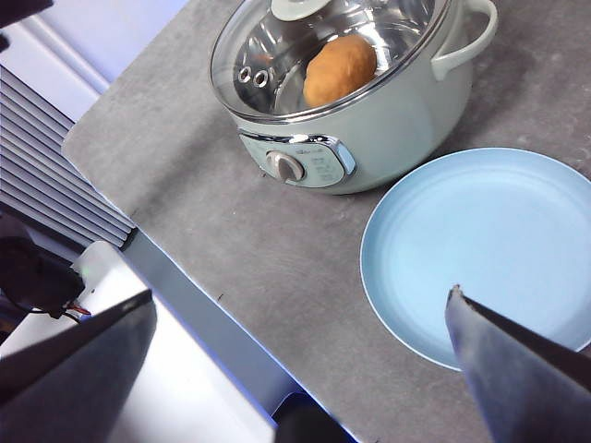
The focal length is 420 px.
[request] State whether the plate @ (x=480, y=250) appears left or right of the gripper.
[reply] right
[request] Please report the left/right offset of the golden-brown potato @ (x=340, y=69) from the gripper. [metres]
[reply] 0.037 metres to the right
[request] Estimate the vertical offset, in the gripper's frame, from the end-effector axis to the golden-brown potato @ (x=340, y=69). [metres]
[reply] 0.062 metres up
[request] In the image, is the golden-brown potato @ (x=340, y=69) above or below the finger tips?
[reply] above
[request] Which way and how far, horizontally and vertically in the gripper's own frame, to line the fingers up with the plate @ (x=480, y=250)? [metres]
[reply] 0.155 metres to the right / 0.083 metres down
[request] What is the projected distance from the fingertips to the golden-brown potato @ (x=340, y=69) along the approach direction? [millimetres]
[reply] roughly 311 millimetres
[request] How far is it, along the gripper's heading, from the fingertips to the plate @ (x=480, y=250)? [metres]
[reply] roughly 0.213 metres
